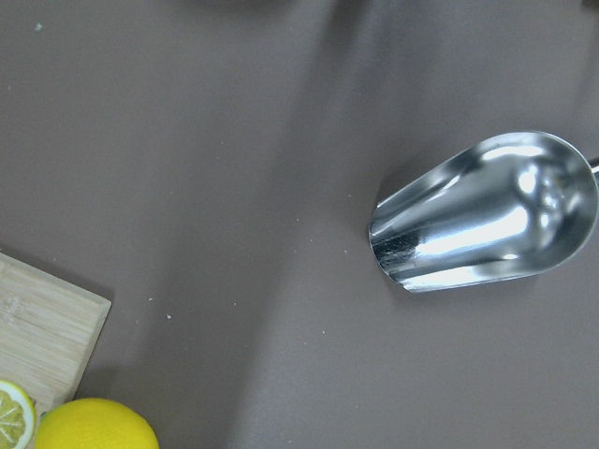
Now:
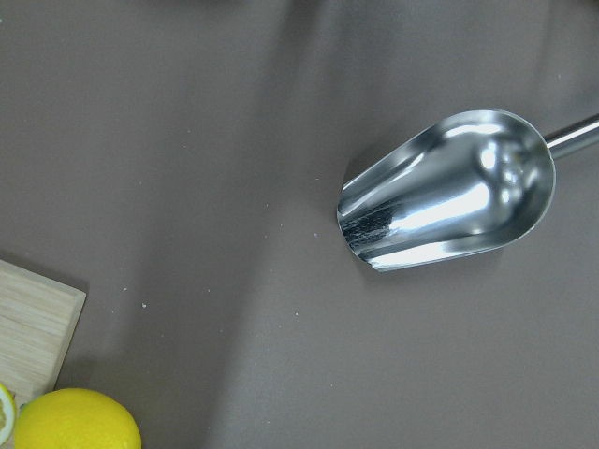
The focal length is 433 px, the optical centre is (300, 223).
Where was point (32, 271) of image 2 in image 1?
[58, 277]
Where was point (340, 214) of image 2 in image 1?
[371, 233]
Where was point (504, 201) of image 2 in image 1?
[543, 226]
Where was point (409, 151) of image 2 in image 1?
[445, 172]
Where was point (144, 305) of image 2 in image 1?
[169, 316]
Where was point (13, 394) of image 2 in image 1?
[34, 401]
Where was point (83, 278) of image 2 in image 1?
[109, 286]
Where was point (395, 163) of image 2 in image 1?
[430, 183]
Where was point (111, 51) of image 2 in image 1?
[148, 60]
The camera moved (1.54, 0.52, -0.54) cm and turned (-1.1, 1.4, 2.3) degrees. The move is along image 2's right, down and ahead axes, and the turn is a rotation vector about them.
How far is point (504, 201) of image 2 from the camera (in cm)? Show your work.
In image 1: (543, 226)
Lens distortion: small
Without the rotation = (543, 226) rotated by (1.1, -1.4, -2.3) degrees = (529, 208)
Parallax in x = 529 - 504 = 25 px
Pixels from centre = 529 - 300 = 229 px
Depth = (focal length * move right - pixels from centre * move ahead) / parallax = (433 * 1.54 - 229 * (-0.54)) / 25 = (666.82 - (-123.66)) / 25 = 790.48 / 25 = 31.6 cm
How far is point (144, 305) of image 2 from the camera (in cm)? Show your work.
In image 1: (169, 316)
Lens distortion: small
Without the rotation = (169, 316) rotated by (1.1, -1.4, -2.3) degrees = (162, 313)
Parallax in x = 162 - 144 = 18 px
Pixels from centre = 162 - 300 = -138 px
Depth = (focal length * move right - pixels from centre * move ahead) / parallax = (433 * 1.54 - (-138) * (-0.54)) / 18 = (666.82 - 74.52) / 18 = 592.3 / 18 = 32.9 cm
